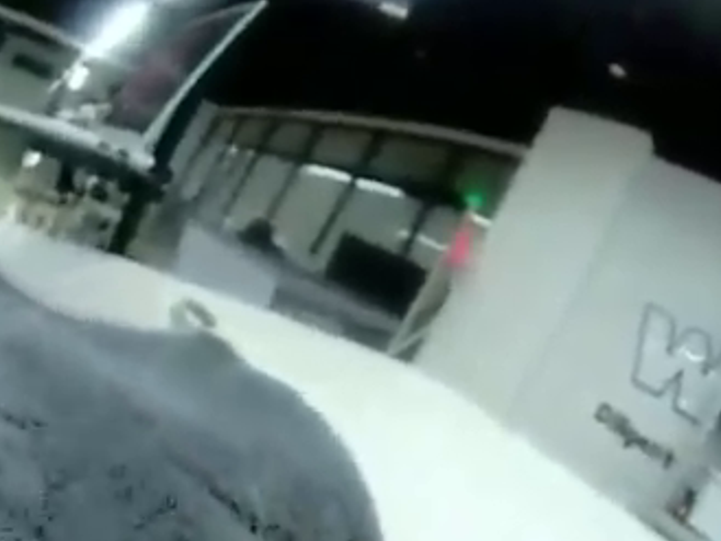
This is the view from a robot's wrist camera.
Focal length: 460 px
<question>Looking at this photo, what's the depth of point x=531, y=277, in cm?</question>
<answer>264.0 cm.</answer>
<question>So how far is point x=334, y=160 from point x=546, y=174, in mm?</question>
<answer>2498 mm.</answer>
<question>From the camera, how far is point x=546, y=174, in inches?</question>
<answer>109.3 in.</answer>
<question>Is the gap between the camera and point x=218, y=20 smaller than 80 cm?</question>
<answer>Yes.</answer>
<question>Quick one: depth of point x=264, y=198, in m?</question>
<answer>5.185 m.</answer>
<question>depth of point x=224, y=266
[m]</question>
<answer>2.355 m.</answer>
